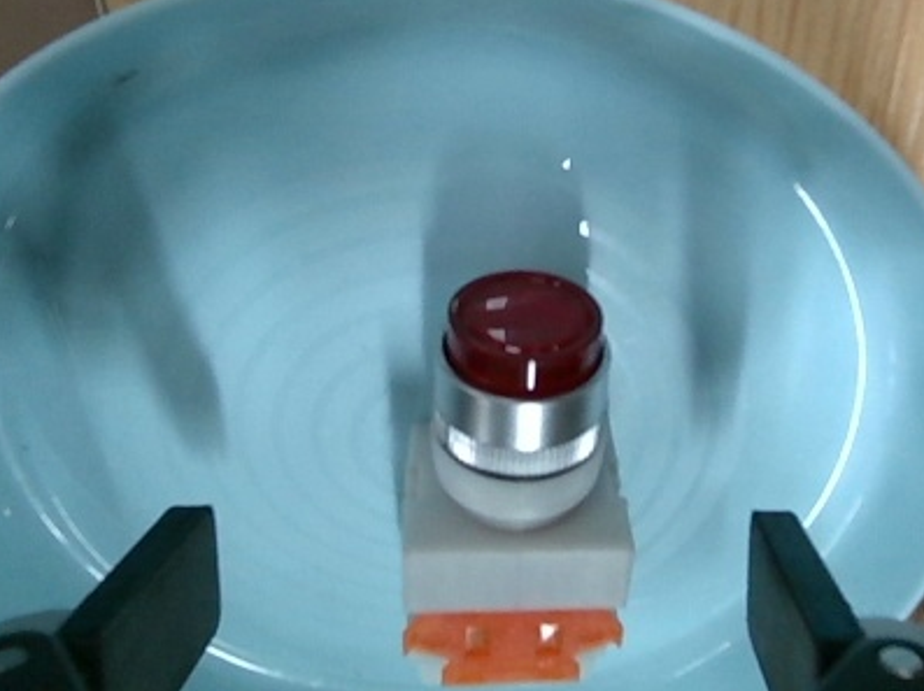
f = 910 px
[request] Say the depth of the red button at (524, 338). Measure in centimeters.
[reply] Somewhere near 13.0cm.
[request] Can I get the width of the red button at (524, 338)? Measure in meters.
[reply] 0.023m wide.
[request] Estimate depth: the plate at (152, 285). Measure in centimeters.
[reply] 14.7cm.
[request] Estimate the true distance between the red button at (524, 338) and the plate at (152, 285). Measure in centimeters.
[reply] My estimate is 6.4cm.
